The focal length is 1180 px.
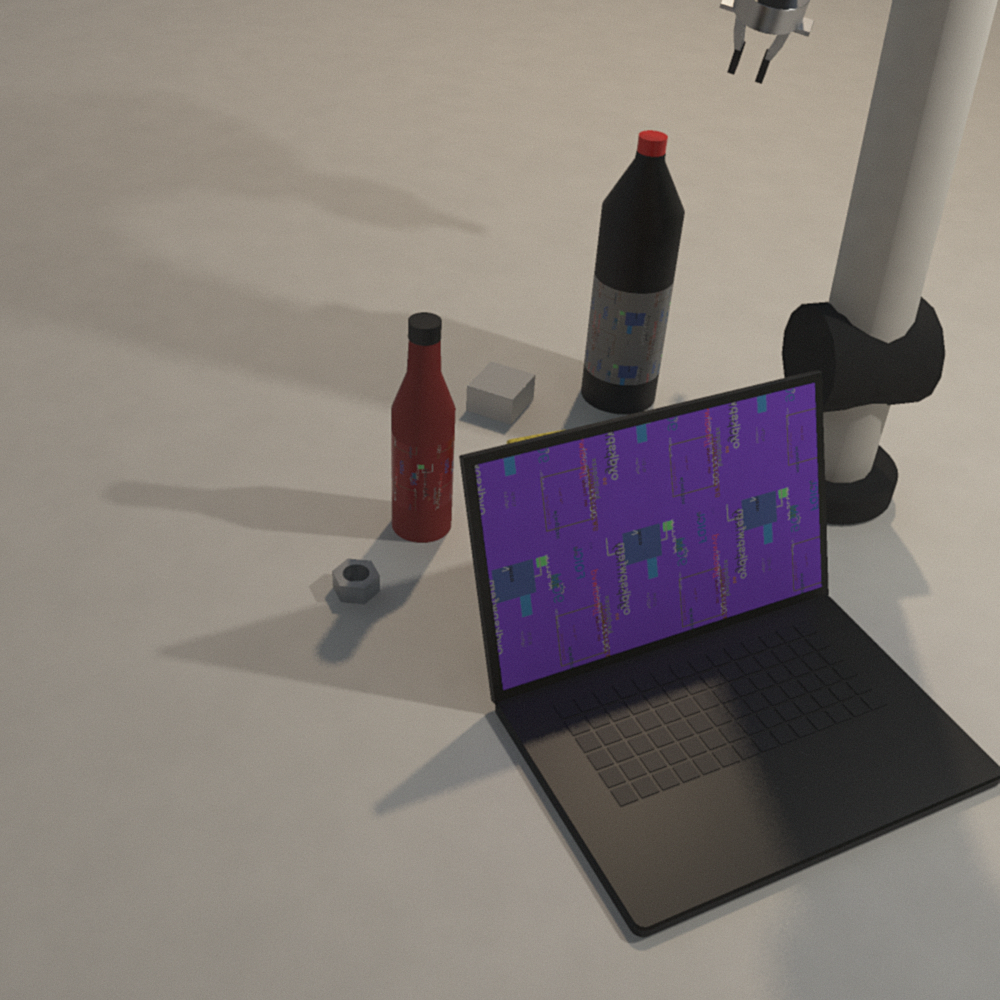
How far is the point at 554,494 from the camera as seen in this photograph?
0.96 meters

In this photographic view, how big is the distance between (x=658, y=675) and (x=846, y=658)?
173mm

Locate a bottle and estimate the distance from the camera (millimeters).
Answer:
(422,438), 1079 millimeters

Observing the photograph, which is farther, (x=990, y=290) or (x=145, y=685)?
(x=990, y=290)

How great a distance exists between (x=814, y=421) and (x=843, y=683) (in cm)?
23.2

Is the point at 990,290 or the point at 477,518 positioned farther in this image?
the point at 990,290

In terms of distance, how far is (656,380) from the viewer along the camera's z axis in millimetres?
1353

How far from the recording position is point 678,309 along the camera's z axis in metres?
1.56

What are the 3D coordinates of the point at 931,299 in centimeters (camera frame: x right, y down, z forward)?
(59.2, -27.5, 161.9)

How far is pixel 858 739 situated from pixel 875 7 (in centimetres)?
232.3

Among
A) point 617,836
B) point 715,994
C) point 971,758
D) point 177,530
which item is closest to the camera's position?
point 715,994

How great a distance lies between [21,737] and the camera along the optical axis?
37.08 inches

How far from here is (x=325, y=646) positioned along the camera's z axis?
1039mm

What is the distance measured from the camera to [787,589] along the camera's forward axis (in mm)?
1088

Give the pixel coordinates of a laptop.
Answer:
[696,652]

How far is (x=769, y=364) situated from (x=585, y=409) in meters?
0.26

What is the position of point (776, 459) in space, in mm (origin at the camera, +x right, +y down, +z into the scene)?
(245, -36, 1047)

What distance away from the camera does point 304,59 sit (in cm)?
226.3

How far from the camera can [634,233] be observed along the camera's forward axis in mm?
1218
